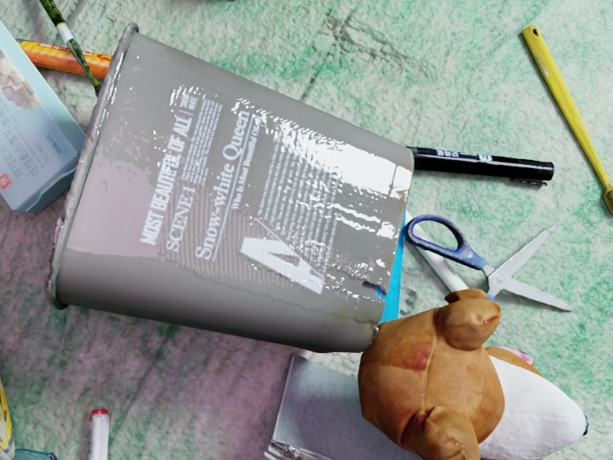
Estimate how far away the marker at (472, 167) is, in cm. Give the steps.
Edges: (413, 157), (554, 174)
Actual span parallel to the image plane ~ 12.4 cm
Span in the image = sqrt((554 - 413)**2 + (174 - 157)**2) = 142 px
Focal length ~ 740 px
Depth = focal length * actual span / span in the image = 740 * 12.4 / 142 = 64.6 cm
